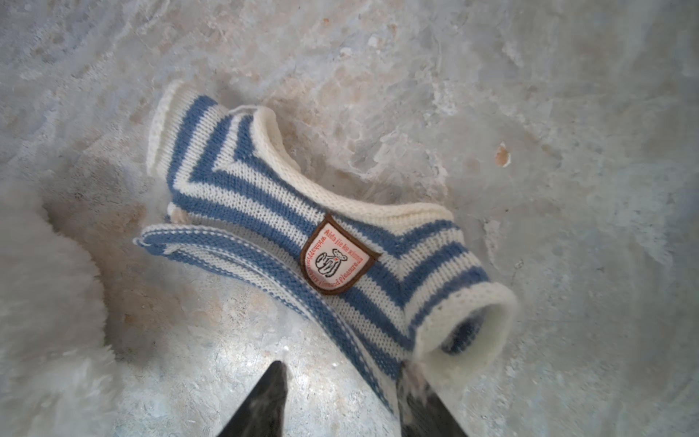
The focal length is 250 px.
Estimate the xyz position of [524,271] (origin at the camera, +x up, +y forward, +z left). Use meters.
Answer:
(-0.018, 0.129, -0.099)

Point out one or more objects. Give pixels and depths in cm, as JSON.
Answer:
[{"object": "blue-and-white striped shirt", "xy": [302, 227], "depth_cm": 12.9}]

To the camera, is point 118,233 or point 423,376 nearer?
point 423,376

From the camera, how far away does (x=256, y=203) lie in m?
0.133

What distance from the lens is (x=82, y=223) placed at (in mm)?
163

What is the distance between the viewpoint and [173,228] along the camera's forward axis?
12.9 cm

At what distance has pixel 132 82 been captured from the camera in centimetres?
15.9

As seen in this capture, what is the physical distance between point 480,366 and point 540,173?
0.318 ft

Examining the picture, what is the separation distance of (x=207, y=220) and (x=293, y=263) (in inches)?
2.05

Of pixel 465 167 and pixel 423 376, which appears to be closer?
pixel 423 376

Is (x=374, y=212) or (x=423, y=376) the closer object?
(x=423, y=376)

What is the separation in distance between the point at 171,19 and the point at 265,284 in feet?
0.550

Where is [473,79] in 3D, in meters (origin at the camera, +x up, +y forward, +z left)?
(0.079, 0.133, -0.074)

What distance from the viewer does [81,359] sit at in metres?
0.117

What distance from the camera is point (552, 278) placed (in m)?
0.127

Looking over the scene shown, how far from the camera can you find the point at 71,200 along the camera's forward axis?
0.538ft

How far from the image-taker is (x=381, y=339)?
12.5 centimetres

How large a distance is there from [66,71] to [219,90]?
11.1cm
